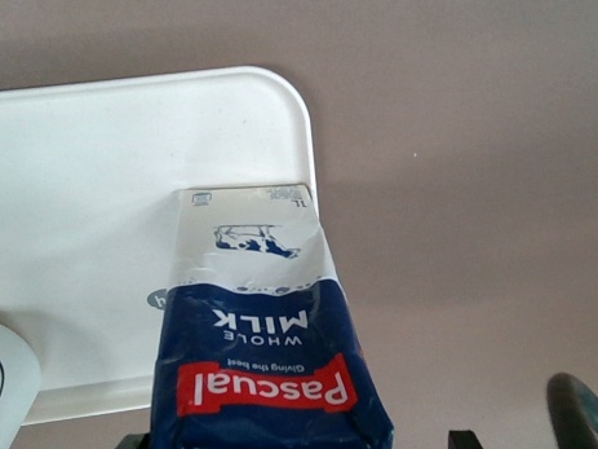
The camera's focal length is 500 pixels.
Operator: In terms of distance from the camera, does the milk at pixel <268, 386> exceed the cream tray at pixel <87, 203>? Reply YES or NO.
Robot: NO
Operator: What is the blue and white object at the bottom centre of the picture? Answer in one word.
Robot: carton
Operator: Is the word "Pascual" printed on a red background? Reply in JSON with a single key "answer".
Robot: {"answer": "yes"}
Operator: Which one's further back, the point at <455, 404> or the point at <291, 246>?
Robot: point at <455, 404>
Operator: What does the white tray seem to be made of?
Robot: Smooth plastic
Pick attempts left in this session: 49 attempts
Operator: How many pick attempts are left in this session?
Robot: 49 attempts
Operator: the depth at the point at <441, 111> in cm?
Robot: 30.0
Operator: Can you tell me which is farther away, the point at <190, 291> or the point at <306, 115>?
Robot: point at <306, 115>
